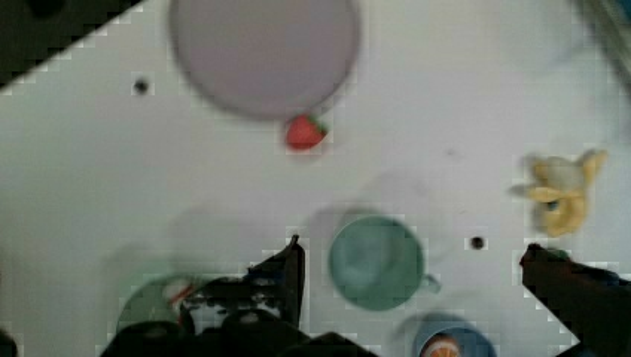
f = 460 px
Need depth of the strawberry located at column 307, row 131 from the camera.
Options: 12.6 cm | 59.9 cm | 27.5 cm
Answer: 59.9 cm
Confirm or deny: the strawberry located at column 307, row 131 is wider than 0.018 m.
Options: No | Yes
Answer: Yes
